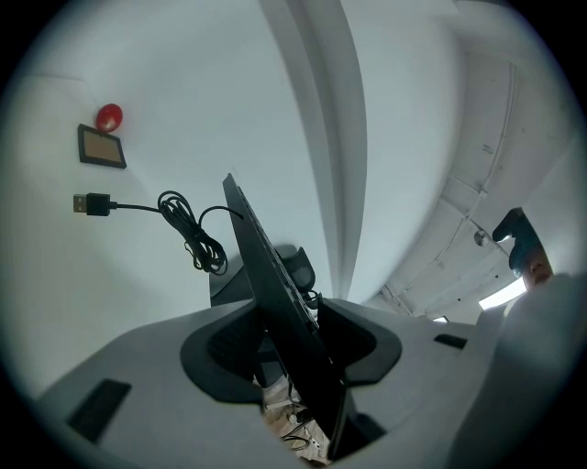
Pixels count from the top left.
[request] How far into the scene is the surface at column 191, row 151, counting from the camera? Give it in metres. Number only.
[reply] 0.323
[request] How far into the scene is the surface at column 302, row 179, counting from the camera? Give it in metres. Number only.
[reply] 0.533
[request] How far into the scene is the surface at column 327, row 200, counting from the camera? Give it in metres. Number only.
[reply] 0.643
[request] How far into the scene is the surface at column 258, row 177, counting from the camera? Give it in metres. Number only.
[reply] 0.468
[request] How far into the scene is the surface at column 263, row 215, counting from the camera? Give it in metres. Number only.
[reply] 0.576
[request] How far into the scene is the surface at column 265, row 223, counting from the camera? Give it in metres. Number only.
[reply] 0.603
